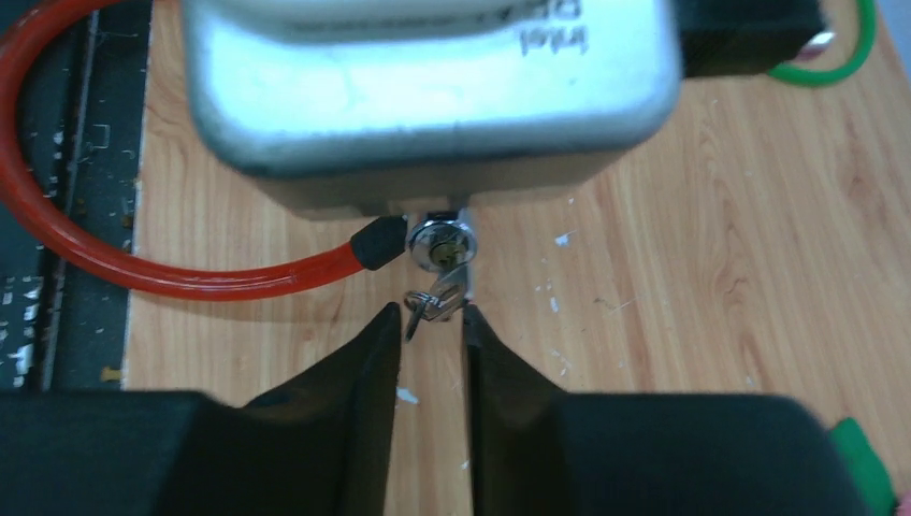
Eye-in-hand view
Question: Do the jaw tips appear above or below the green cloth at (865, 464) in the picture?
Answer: The jaw tips appear above the green cloth at (865, 464) in the picture.

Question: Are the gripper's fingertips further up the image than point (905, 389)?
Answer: Yes.

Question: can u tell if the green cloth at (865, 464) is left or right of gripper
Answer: right

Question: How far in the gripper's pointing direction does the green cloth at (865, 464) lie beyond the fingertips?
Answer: Still 1.2 cm.

